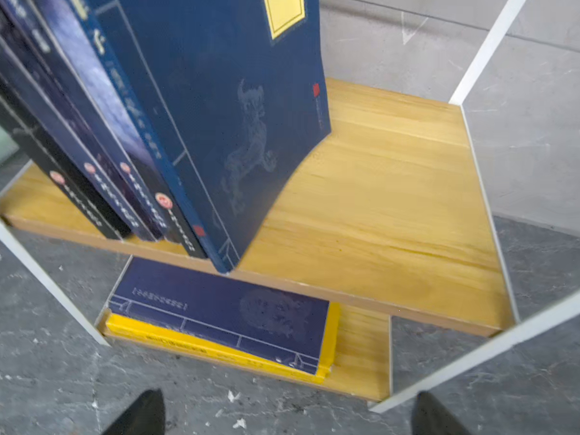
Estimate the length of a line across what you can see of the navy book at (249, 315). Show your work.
Real size: about 18.4 cm
Edge pixels: (121, 276), (324, 339)
Size in the image = sqrt((324 - 121)^2 + (339 - 276)^2) = 213 px
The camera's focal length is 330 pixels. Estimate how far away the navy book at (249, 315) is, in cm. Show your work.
Distance from the camera = focal length * real size / size in the image = 330 * 18.4 / 213 = 28.5 cm
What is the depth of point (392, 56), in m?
0.40
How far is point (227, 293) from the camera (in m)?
0.29
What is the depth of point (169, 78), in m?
0.12
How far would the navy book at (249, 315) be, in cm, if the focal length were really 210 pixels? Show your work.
Distance from the camera = focal length * real size / size in the image = 210 * 18.4 / 213 = 18.1 cm
